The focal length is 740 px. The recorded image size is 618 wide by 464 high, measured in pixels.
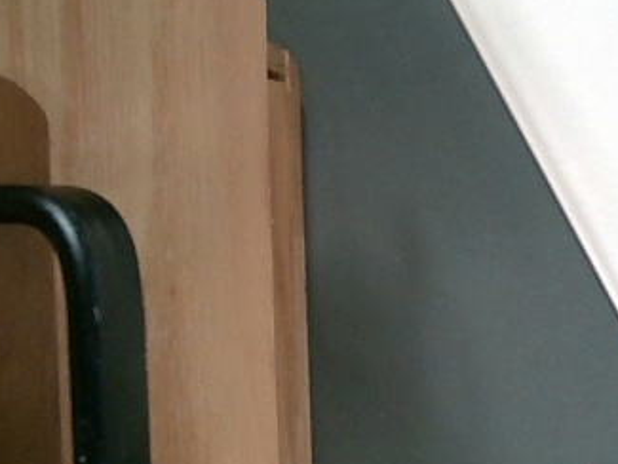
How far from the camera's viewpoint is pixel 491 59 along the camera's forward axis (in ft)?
1.198

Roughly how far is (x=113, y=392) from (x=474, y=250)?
10.99 inches

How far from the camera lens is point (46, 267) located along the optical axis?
16.6cm

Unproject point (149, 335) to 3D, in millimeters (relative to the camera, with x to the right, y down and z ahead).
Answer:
(-41, 27, 194)

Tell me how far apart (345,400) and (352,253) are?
85mm

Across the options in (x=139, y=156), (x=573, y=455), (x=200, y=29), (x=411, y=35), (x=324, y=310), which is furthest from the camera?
(x=324, y=310)

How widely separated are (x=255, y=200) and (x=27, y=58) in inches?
3.50

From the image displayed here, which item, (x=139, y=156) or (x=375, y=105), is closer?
(x=139, y=156)

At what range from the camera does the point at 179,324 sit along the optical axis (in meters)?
0.204

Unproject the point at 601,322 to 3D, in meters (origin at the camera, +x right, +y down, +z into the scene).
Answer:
(0.143, 0.044, 0.346)

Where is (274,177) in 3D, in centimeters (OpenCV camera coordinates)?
(-1.8, -2.9, 39.8)

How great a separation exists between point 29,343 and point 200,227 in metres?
0.067

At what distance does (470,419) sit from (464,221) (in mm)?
105

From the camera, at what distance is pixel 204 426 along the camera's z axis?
207 mm

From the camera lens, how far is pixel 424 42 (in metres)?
0.385

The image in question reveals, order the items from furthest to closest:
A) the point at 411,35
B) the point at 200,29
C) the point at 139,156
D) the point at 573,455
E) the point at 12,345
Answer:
the point at 411,35 > the point at 573,455 > the point at 200,29 > the point at 139,156 > the point at 12,345

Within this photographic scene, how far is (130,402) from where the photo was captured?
0.129m

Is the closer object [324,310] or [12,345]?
[12,345]

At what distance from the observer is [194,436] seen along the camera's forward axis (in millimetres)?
204

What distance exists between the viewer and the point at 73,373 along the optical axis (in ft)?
0.412

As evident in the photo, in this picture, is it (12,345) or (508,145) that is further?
(508,145)

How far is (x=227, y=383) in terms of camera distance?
0.716 ft

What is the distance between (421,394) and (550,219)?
119mm
